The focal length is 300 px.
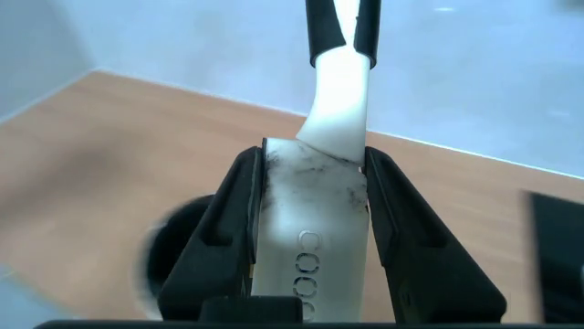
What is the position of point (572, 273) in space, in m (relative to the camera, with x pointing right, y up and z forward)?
(0.446, -0.173, 0.460)

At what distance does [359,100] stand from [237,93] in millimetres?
769

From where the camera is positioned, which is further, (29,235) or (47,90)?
(47,90)

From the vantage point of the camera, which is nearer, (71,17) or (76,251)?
(76,251)

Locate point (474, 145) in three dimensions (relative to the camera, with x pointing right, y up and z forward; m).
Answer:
(0.403, 0.039, 0.639)

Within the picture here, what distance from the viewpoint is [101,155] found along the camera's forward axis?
2.463ft

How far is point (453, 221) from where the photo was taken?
1.771ft

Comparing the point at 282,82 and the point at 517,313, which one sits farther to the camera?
the point at 282,82

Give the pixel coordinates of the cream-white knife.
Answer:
(314,232)

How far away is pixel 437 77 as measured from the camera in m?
0.573

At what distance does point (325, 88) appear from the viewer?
0.134 metres

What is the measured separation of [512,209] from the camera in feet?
1.805

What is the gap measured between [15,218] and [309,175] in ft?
2.558

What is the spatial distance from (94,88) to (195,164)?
60.8cm

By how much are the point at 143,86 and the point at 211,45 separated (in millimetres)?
367

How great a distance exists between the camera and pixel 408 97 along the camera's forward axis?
2.065ft

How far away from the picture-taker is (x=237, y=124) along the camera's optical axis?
2.629 ft

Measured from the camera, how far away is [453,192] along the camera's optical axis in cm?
58.8
